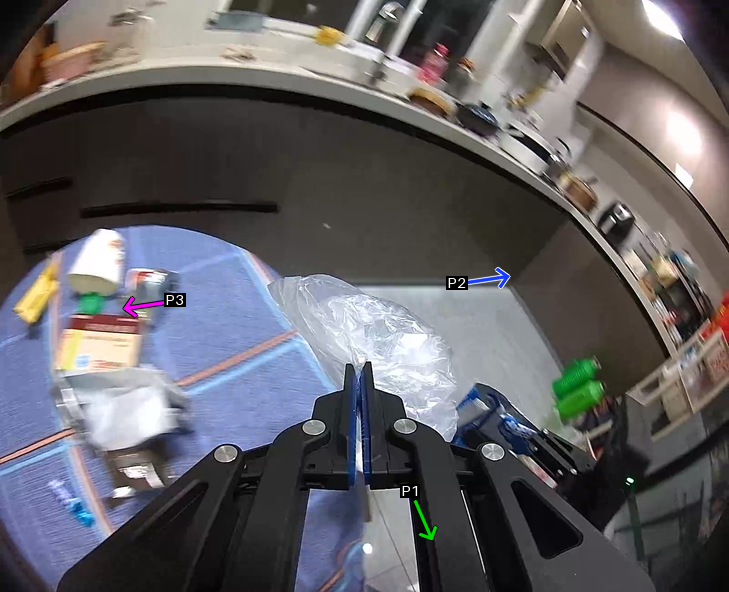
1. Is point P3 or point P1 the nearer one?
point P1
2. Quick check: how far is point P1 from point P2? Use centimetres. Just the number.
198.3
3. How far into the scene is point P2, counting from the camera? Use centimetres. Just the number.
172.7
